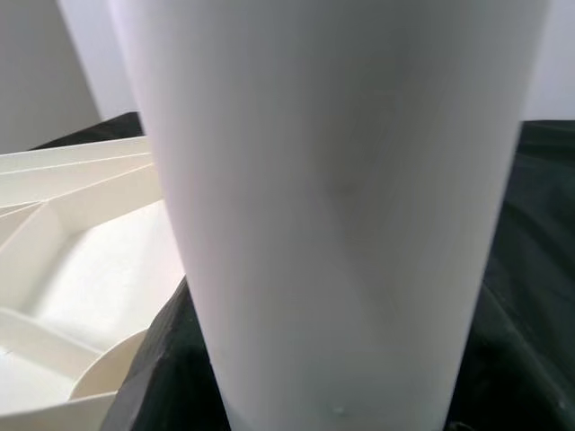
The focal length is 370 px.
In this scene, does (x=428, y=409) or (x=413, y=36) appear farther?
(x=428, y=409)

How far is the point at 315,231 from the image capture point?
5.0 cm

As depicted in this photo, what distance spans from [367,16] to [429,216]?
1.07 inches

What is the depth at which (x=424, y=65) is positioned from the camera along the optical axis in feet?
0.13

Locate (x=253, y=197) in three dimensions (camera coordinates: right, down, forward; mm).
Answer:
(-4, -2, 48)

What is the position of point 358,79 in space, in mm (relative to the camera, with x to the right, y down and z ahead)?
(8, -15, 40)

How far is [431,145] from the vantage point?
0.04 meters

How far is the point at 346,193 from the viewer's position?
0.154 ft

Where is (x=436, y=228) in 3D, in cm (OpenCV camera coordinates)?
(2.1, 0.2, 5.1)

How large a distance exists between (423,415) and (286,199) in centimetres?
4.3

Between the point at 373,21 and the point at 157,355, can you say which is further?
the point at 157,355

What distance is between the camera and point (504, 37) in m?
0.04

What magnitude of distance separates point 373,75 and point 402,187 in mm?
15

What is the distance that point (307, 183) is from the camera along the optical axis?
1.82 inches

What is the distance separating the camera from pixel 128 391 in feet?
0.18

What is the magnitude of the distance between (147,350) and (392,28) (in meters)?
0.06

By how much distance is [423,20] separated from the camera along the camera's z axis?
3.7 centimetres

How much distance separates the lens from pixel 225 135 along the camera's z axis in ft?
0.15

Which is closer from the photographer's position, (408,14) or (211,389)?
(408,14)

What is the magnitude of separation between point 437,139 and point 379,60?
1.3 centimetres
